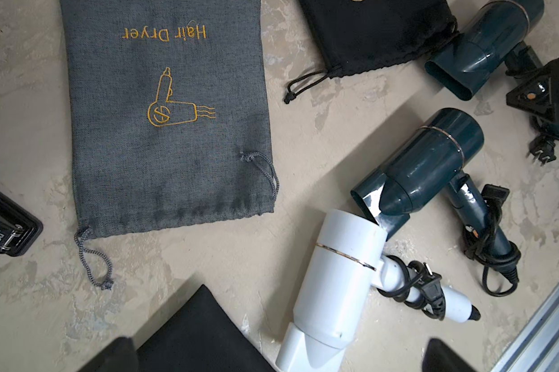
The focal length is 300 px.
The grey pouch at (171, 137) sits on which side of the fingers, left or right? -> It's left for the grey pouch at (171, 137).
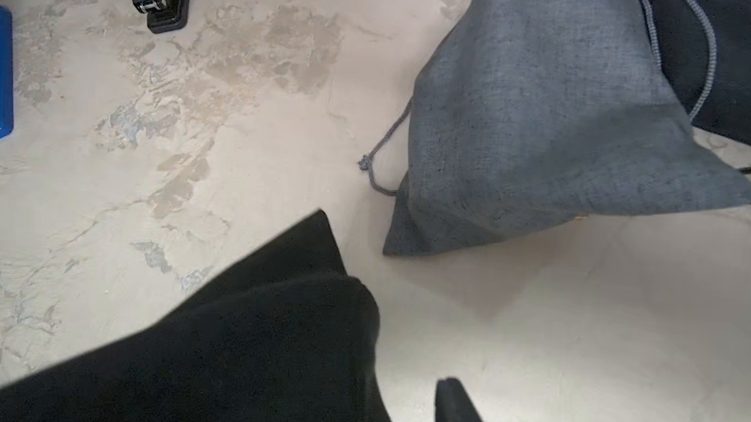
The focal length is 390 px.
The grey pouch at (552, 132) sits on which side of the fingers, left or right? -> It's right for the grey pouch at (552, 132).
